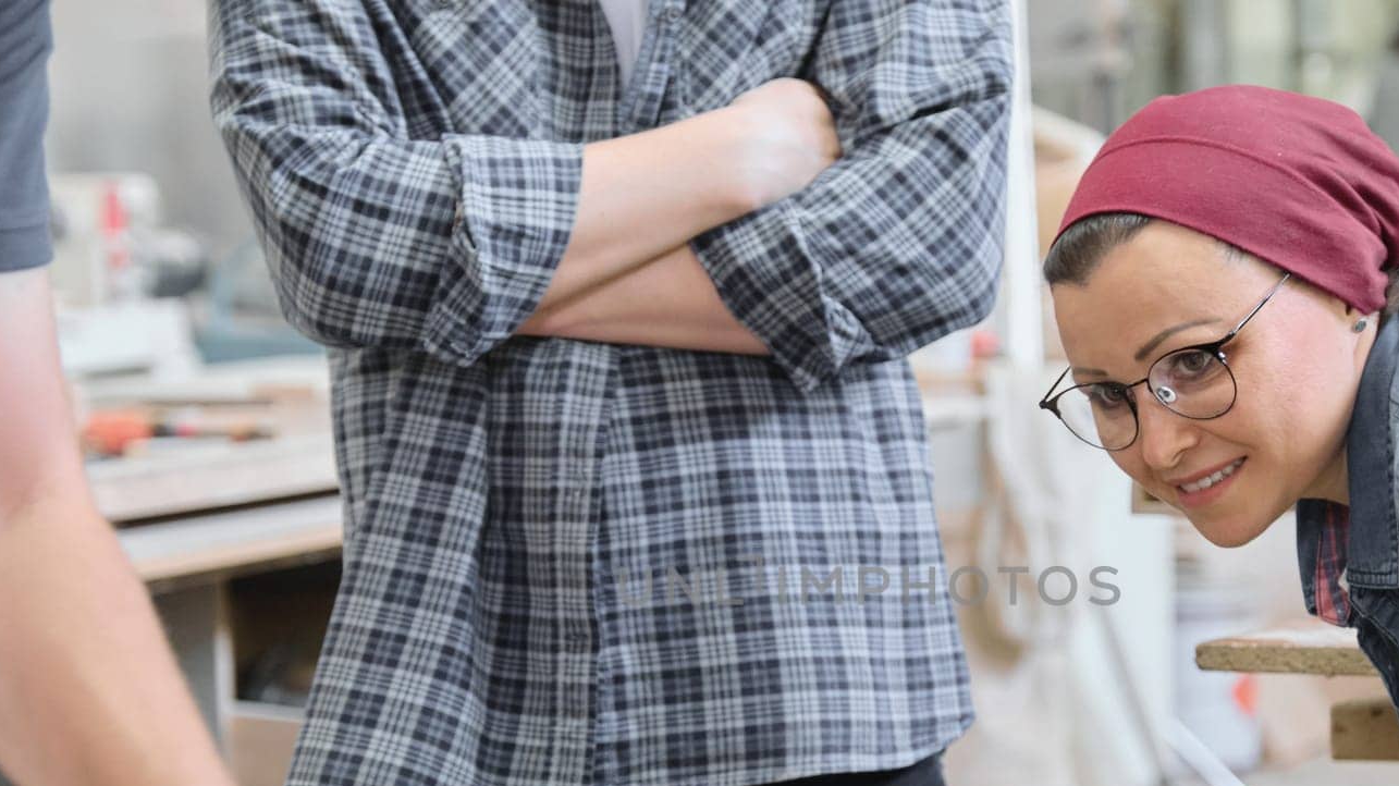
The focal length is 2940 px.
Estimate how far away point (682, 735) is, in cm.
173.0
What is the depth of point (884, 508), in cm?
178.8
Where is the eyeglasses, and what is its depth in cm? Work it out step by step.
Position in the image: (1164, 382)
Opposite edges: (1066, 426), (1288, 279)
Apparent span = √((1288 - 1066)² + (426 - 279)²) = 266 px
Real span ≈ 14.9 cm
Distance from the camera = focal length · real span / apparent span = 2940 · 14.9 / 266 = 164.7 cm
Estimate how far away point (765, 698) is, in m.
1.73
